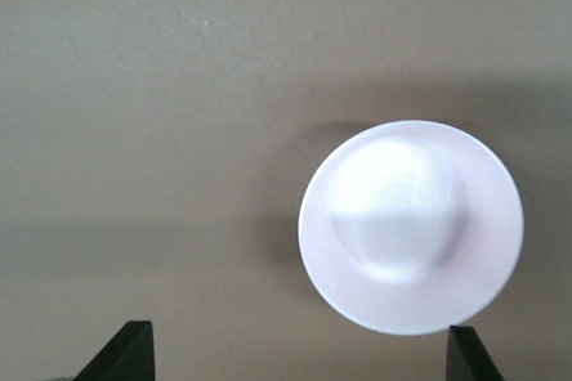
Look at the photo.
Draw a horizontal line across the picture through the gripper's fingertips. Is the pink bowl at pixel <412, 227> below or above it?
above
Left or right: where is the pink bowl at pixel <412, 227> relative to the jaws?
right
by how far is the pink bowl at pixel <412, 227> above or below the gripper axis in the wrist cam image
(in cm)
1.1 up
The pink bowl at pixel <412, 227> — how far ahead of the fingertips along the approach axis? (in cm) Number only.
14.7
